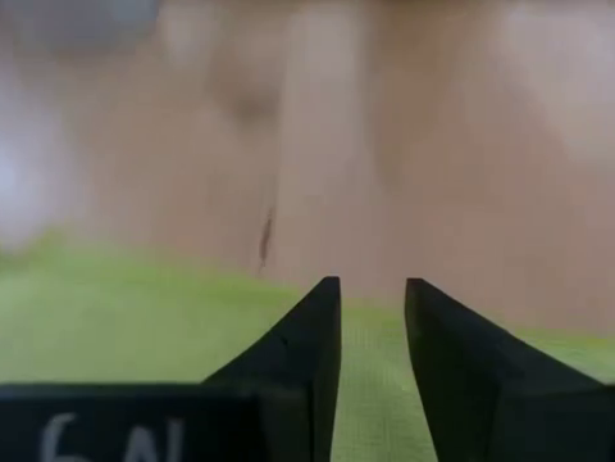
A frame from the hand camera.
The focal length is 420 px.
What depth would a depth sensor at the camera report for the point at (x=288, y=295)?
14.5 centimetres.
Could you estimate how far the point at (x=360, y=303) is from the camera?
14.1 centimetres.
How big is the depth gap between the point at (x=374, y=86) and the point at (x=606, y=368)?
10.0 centimetres.
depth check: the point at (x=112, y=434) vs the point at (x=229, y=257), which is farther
The point at (x=229, y=257).
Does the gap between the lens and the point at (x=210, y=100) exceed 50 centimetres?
No.
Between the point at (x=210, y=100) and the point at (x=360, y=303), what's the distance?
13.8 centimetres.
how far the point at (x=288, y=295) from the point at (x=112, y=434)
10.7 centimetres.
